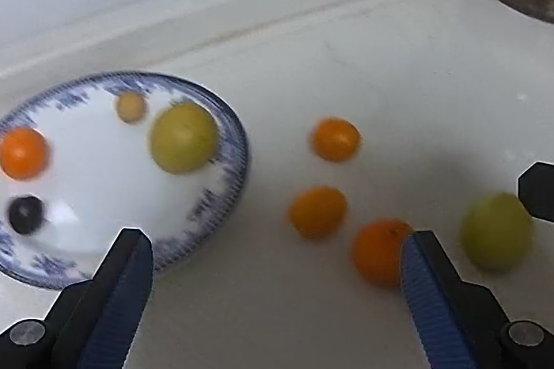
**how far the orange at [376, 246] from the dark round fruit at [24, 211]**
around 8.8 inches

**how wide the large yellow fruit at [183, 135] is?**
around 1.9 inches

